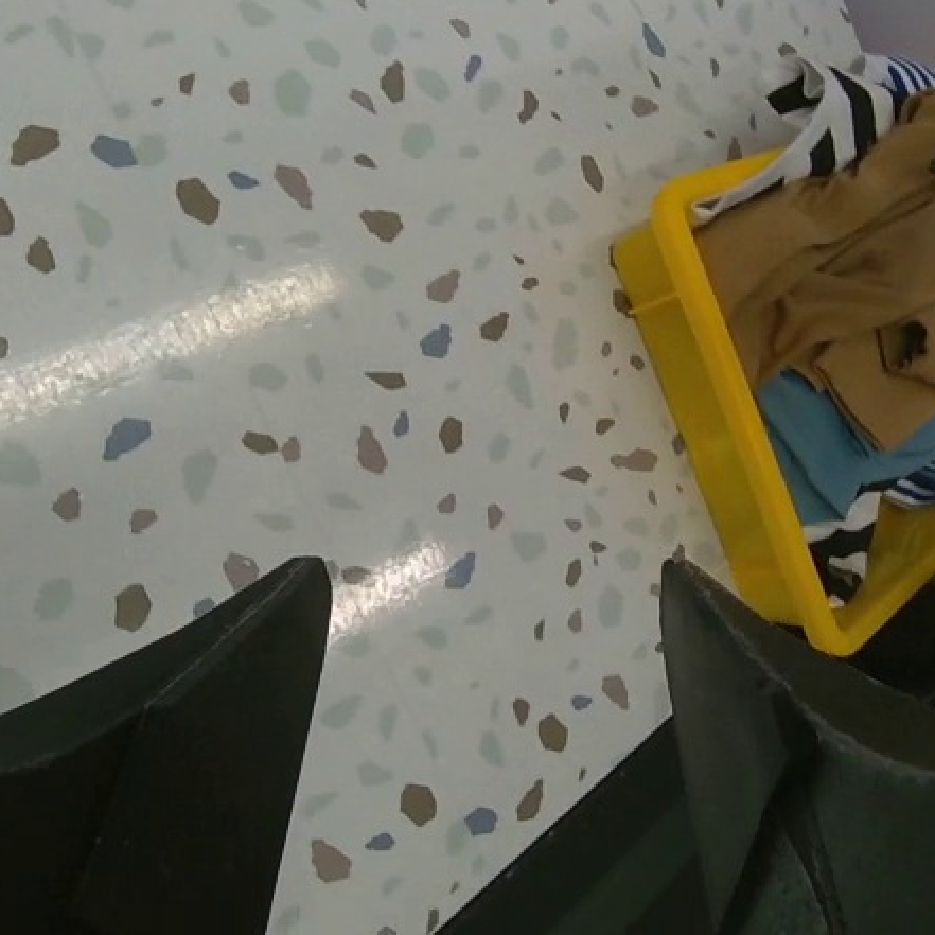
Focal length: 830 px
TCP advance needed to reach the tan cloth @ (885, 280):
26.7 centimetres
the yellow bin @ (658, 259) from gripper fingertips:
28.8 centimetres
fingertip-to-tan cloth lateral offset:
right: 19.3 centimetres
